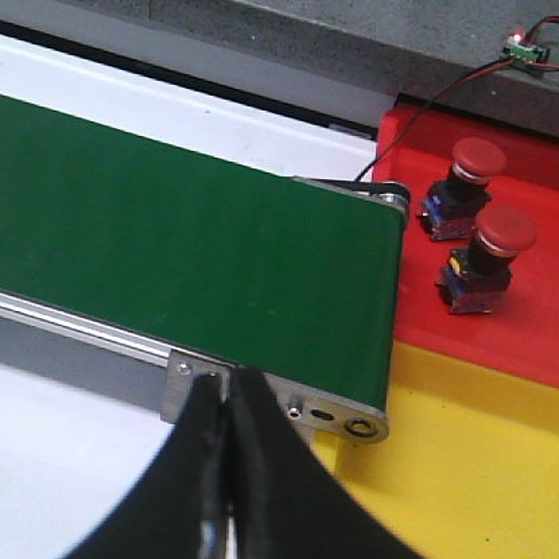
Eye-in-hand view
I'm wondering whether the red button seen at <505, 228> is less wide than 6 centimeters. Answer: Yes.
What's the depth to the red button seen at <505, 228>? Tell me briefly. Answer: Estimated at 41.6 centimeters.
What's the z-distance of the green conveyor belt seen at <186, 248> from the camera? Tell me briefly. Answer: Estimated at 37.8 centimeters.
